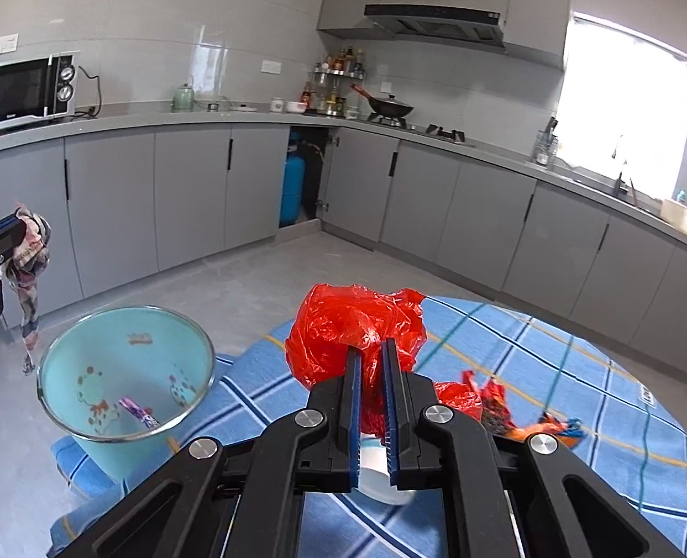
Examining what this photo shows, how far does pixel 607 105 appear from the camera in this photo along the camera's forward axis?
4.894 feet

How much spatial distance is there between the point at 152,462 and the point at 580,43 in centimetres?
271.4

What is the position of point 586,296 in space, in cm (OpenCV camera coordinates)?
(128.7, 10.6, 148.7)

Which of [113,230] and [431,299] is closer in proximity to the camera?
[431,299]

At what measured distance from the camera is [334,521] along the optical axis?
20.4 cm

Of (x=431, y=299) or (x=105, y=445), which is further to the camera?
(x=431, y=299)

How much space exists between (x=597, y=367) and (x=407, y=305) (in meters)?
0.44

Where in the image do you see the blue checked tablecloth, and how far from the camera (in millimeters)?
[619, 483], 218 millimeters

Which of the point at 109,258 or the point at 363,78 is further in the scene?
the point at 363,78

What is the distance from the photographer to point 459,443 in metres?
0.07

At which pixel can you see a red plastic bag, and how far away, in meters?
(353, 329), 0.125 meters

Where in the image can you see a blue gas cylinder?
(292,190)

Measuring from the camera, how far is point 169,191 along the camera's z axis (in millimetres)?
1305

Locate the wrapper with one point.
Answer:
(30, 268)

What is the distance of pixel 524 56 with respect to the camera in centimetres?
161.7

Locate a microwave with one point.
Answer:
(22, 91)

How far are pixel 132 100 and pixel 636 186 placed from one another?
3.06 metres

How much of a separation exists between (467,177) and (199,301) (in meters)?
1.48

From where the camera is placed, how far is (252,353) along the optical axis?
349 mm

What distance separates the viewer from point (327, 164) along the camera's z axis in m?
2.18

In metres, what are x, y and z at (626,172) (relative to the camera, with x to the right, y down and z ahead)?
(1.667, -0.622, 1.430)

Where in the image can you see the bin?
(94, 345)

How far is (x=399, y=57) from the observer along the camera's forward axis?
2.19 meters
